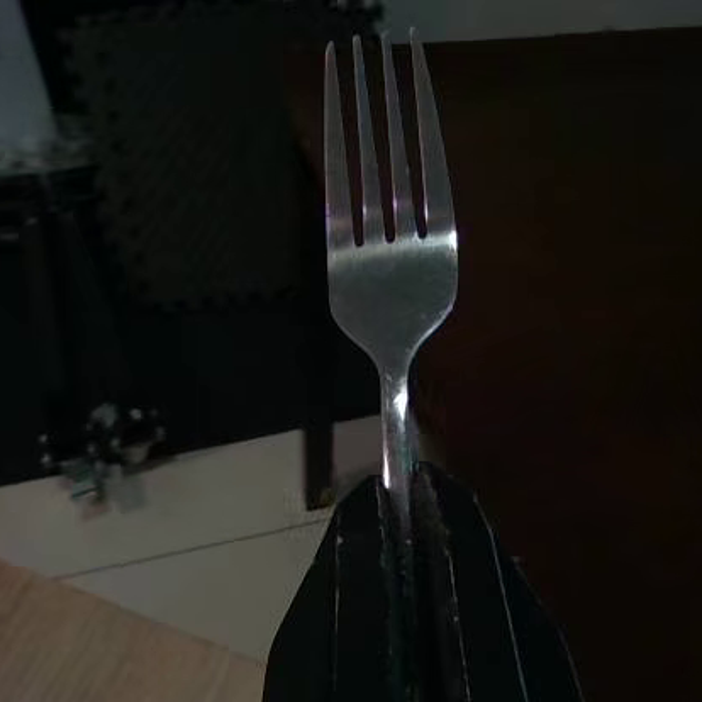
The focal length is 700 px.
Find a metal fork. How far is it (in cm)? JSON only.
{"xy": [392, 287], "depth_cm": 12.7}
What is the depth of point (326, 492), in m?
1.059
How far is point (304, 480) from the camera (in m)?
1.060
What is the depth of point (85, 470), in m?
1.014
